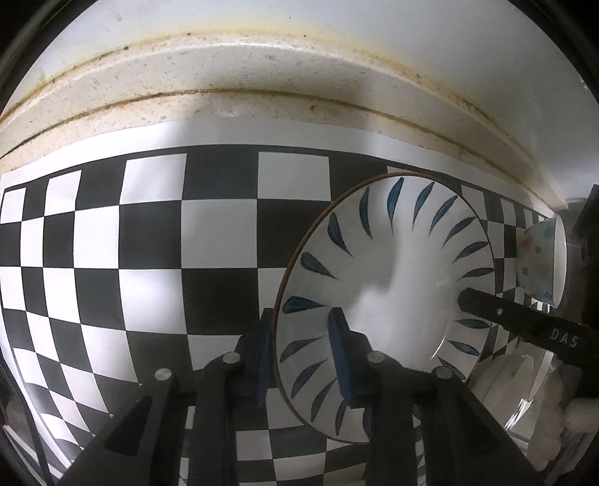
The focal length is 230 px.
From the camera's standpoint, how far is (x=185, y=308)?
11.6 centimetres

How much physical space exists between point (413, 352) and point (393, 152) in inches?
6.00

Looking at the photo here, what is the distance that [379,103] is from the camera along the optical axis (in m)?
0.135

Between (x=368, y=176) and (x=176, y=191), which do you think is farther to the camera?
(x=368, y=176)

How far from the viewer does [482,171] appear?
17.9 cm

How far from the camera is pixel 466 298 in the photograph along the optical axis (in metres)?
0.147

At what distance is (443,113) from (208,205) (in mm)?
188

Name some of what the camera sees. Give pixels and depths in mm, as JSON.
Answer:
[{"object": "stained white counter ledge", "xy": [262, 75], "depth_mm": 111}, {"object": "checkerboard mat", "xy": [150, 254], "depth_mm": 111}]

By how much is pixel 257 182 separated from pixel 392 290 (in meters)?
0.112

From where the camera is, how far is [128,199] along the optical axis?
0.352ft

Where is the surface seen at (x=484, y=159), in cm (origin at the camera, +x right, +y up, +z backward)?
(20.7, 10.6, -18.1)

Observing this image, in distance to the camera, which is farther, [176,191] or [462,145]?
[462,145]

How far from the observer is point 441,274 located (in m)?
0.152

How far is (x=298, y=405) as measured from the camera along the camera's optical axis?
0.107 metres

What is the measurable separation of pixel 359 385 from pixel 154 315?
11.6 cm

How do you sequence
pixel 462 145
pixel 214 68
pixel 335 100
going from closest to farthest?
pixel 214 68
pixel 335 100
pixel 462 145

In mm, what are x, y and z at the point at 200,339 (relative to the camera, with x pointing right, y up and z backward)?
(-59, -50, -118)

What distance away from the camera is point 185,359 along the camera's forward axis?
4.53 inches
